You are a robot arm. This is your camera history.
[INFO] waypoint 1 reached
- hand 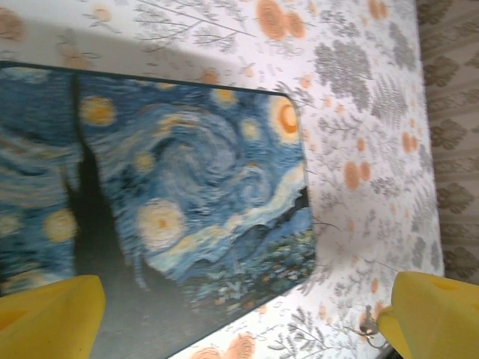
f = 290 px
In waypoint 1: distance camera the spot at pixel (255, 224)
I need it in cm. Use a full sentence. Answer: Relative to the camera, the spot at pixel (255, 224) sits at a depth of 17.0 centimeters.
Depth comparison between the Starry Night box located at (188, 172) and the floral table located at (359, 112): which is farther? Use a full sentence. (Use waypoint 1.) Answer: Seen from the camera, of the Starry Night box located at (188, 172) and the floral table located at (359, 112) the further one is the floral table.
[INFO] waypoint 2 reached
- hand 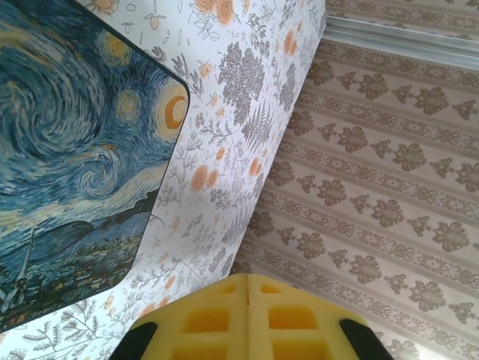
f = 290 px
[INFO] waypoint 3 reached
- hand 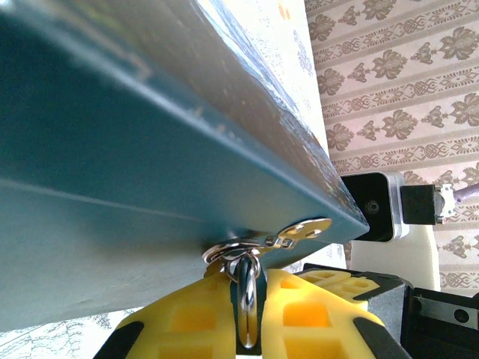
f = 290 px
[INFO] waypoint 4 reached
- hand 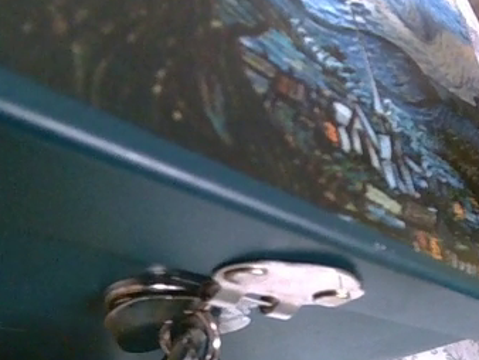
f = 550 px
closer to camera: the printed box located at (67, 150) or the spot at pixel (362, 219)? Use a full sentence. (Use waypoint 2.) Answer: For the printed box located at (67, 150) versus the spot at pixel (362, 219), closer to the camera is the printed box located at (67, 150).
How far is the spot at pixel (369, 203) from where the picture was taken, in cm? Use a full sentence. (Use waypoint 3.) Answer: Along the camera's viewing axis, the spot at pixel (369, 203) is 17.4 centimeters out.
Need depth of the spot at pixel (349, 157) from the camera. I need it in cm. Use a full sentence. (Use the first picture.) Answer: From the lens, the spot at pixel (349, 157) is about 39.2 centimeters away.
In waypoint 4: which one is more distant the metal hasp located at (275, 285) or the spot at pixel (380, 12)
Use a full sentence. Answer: Of the pair the metal hasp located at (275, 285) and the spot at pixel (380, 12), the one farther out is the spot at pixel (380, 12).
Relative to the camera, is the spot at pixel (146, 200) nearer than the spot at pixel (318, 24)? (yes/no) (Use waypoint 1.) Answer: Yes
